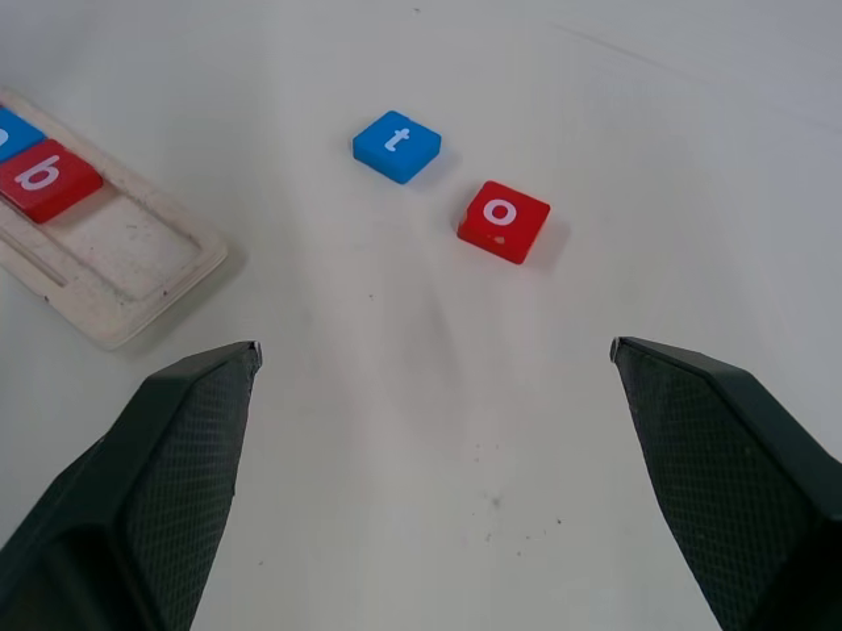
(1) How far is the blue block at (396, 145) from me, looking through this camera? Measure in centimetres.
Solution: About 24.1 centimeters.
(2) How wide must the gripper open to fit around the blue block at (396, 145)? Measure in centimetres.
Solution: About 3.3 centimeters.
